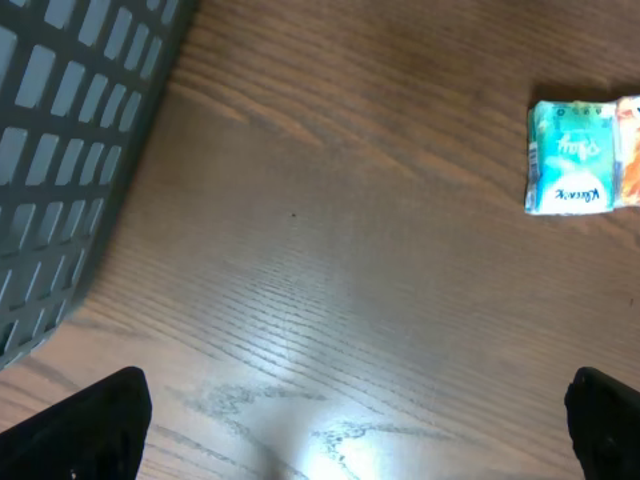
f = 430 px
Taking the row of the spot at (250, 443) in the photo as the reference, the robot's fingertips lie above it.
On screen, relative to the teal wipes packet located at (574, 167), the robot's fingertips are lower.
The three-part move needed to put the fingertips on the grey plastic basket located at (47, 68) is 131 millimetres left, 58 millimetres up and 126 millimetres forward.
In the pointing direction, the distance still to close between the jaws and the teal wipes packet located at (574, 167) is 205 millimetres.
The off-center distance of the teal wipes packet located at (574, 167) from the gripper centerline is 144 millimetres right.
